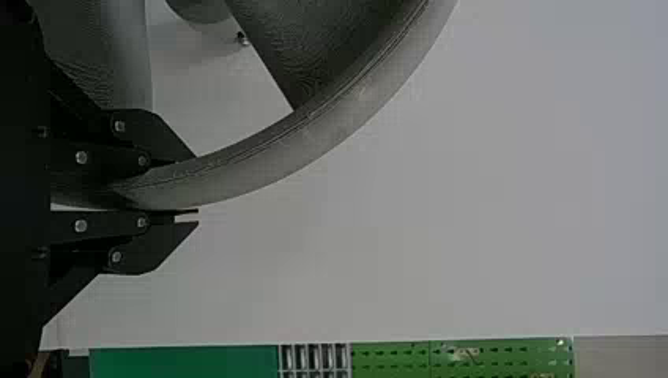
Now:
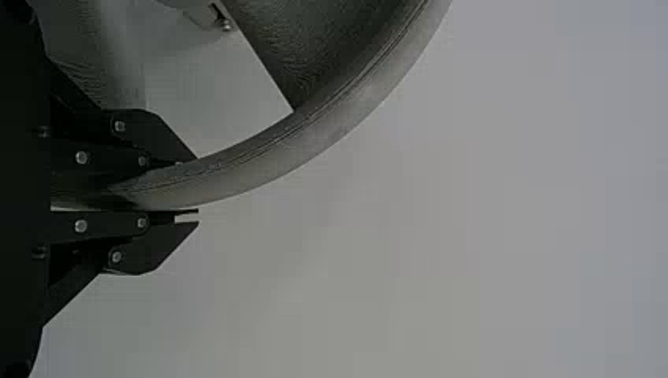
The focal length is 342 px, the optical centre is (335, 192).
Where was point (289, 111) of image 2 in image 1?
[289, 112]
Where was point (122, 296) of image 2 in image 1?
hidden
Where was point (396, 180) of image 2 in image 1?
[368, 168]
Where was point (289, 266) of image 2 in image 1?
[285, 234]
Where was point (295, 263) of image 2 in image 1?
[290, 231]
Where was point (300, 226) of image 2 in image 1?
[294, 202]
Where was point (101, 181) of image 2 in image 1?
on the gripper
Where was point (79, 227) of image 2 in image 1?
on the gripper
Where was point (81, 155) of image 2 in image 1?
on the gripper
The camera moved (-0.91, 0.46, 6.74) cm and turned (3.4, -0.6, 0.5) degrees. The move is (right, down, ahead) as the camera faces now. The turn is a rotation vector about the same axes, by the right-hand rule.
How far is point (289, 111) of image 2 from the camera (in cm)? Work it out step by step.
In image 1: (289, 112)
Lens distortion: small
Corrected for the turn = (289, 112) rotated by (-3.4, 0.6, -0.5) degrees = (293, 134)
Parallax in y = 134 - 111 = 23 px
Pixels from centre = 134 - 192 = -58 px
Depth = (focal length * move down - pixels from centre * move ahead) / parallax = (342 * 0.46 - (-58) * 6.74) / 23 = (157.32 - (-390.92)) / 23 = 548.24 / 23 = 23.8 cm
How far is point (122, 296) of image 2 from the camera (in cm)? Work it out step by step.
In image 1: hidden, so can't triangulate
Estimated depth ≈ 24.1 cm
